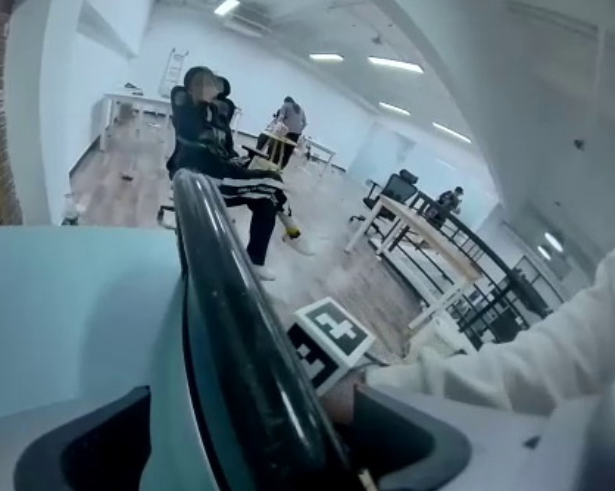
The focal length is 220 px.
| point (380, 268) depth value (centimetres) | 282 |
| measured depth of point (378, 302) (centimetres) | 217 |
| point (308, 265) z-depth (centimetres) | 208 |
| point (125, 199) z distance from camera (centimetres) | 159 |
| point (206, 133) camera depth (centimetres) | 127 |
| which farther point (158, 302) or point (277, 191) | point (277, 191) |
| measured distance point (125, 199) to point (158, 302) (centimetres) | 203 |
